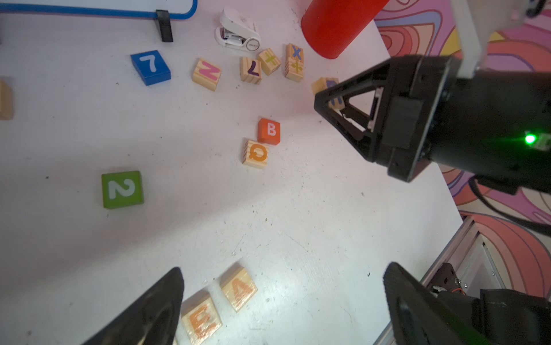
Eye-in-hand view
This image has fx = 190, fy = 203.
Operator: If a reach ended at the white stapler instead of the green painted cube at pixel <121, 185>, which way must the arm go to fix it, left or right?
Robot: left
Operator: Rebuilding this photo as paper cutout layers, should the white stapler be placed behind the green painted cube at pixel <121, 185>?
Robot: yes
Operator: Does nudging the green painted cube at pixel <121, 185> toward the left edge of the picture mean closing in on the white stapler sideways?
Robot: no
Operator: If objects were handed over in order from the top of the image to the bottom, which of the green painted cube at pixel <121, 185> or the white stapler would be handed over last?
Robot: the green painted cube
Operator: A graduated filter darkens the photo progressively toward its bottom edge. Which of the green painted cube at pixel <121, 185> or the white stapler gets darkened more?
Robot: the green painted cube
